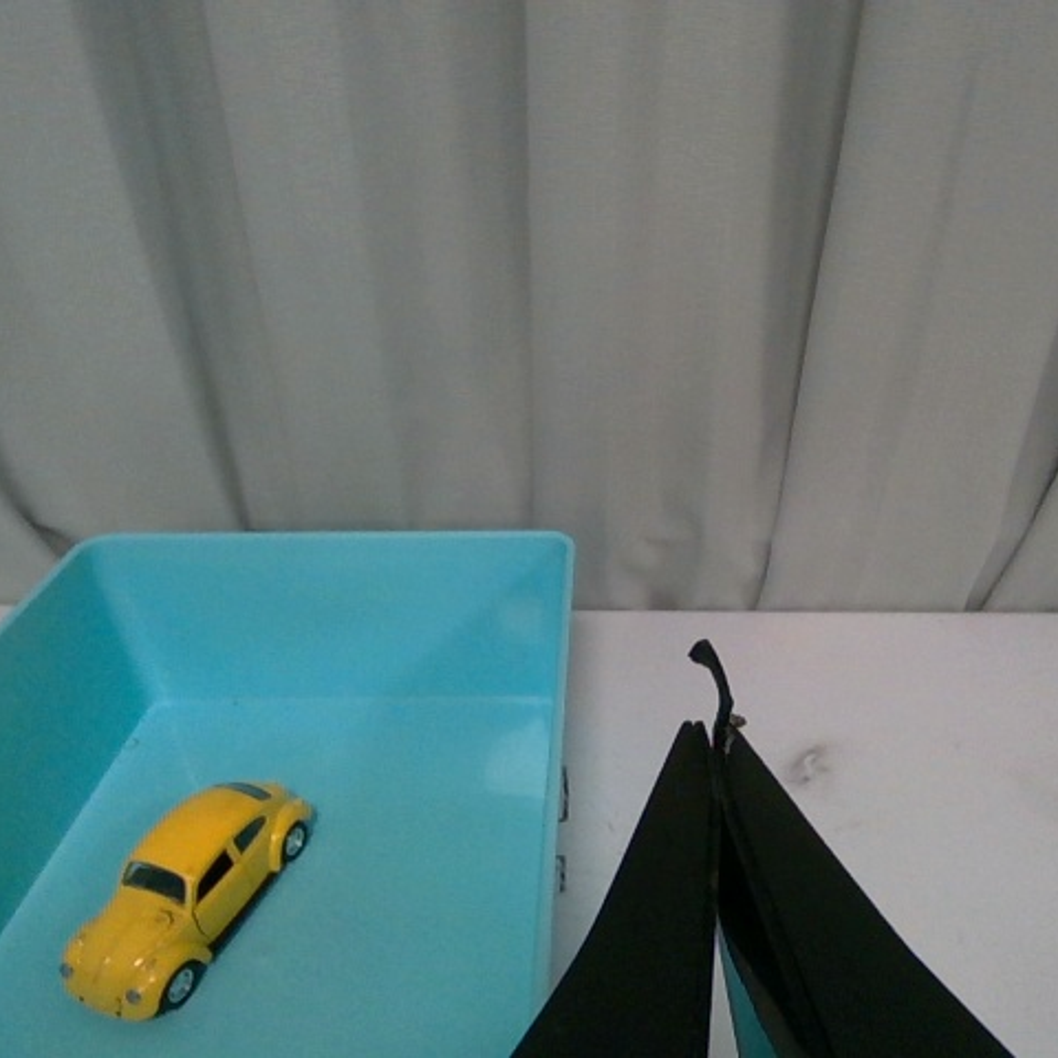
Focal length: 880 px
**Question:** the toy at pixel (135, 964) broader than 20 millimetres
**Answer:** yes

